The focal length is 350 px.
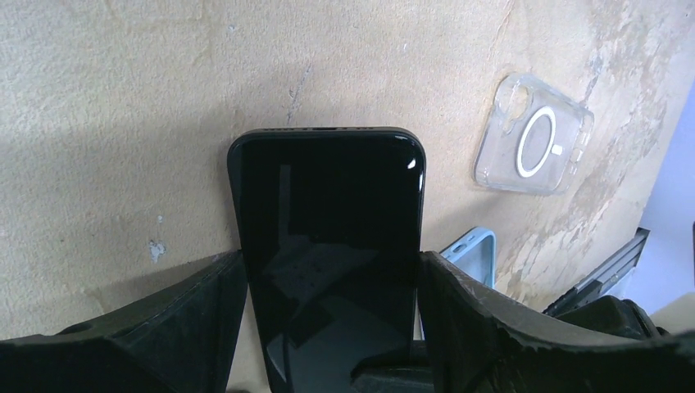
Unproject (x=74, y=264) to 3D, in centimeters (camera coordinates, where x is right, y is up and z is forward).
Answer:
(-9.2, -2.1, 11.4)

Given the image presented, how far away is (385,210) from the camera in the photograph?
134mm

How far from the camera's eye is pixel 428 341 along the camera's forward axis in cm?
13.6

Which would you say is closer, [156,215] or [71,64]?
[71,64]

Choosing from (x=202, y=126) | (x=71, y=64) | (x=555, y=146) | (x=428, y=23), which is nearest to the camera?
(x=71, y=64)

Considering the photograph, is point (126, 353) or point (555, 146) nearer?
point (126, 353)

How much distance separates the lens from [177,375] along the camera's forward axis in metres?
0.086

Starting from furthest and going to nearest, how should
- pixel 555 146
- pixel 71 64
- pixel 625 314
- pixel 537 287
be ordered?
pixel 537 287, pixel 555 146, pixel 625 314, pixel 71 64

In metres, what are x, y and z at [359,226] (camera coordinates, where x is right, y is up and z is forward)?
(0.003, -0.010, 0.136)

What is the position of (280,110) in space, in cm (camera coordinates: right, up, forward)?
(-2.9, 3.6, 14.0)

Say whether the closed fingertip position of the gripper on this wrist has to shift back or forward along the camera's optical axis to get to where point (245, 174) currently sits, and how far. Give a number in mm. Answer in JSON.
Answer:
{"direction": "back", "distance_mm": 20}

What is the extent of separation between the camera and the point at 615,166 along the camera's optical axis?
1.361 ft

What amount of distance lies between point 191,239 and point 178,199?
17 millimetres

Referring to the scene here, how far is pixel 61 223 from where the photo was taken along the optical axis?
109 millimetres

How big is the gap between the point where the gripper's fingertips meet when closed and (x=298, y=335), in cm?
4.1

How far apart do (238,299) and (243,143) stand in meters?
0.058

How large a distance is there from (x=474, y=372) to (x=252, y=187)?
93 mm

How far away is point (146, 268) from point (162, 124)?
5.3 centimetres

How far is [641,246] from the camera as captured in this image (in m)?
0.629

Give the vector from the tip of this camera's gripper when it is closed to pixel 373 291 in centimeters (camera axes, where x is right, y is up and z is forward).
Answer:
(1.6, -1.4, 0.1)

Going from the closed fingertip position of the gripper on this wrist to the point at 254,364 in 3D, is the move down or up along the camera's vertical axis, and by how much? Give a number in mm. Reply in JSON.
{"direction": "down", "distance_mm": 58}

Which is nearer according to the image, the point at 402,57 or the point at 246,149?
the point at 246,149

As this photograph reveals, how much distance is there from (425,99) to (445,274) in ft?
0.351

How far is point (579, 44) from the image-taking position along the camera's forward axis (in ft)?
0.874

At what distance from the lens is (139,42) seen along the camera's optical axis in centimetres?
10.5

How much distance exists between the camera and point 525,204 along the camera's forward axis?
30.0 centimetres

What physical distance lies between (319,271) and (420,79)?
0.108 metres
